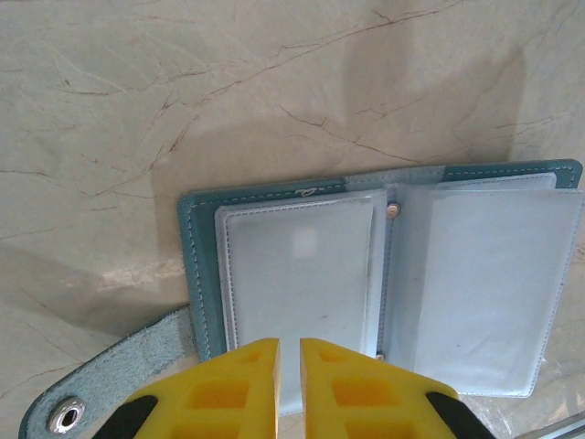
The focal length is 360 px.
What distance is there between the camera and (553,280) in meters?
0.13

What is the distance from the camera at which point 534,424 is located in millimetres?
245

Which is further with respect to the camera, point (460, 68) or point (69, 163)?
point (460, 68)

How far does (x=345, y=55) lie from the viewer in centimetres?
11.5

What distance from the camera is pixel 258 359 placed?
0.253ft

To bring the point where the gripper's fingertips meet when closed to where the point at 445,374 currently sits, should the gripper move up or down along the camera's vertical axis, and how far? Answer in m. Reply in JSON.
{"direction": "down", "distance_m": 0.028}

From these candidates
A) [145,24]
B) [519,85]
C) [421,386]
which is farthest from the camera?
[519,85]

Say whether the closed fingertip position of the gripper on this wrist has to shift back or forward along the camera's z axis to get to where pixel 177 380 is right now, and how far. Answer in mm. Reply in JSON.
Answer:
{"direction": "back", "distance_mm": 25}

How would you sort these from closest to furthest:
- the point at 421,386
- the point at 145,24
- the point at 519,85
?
the point at 421,386 → the point at 145,24 → the point at 519,85

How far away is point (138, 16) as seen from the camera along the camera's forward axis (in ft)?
0.31

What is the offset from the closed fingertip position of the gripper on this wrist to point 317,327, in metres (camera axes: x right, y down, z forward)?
(0.011, 0.006, 0.045)

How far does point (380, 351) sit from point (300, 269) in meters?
0.06

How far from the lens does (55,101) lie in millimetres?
95

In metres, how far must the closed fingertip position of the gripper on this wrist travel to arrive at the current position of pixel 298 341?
0.05

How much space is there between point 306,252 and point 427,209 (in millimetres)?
45

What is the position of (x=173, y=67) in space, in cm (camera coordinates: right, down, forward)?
(-3.2, -4.3, 10.1)

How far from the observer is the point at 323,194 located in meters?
0.12

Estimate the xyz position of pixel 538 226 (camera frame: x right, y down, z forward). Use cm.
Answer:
(8.7, 0.2, 12.3)

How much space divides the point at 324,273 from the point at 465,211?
0.05 meters

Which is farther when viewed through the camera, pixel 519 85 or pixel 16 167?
pixel 519 85

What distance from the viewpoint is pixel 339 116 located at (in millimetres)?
122

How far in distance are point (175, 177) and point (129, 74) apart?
0.03m

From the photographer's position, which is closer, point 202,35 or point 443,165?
point 202,35

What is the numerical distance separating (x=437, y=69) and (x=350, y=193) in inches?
2.15

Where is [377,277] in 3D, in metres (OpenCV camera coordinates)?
(0.035, 0.022, 0.137)

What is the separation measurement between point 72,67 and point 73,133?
0.02 meters

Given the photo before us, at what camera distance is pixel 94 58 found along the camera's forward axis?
94 mm
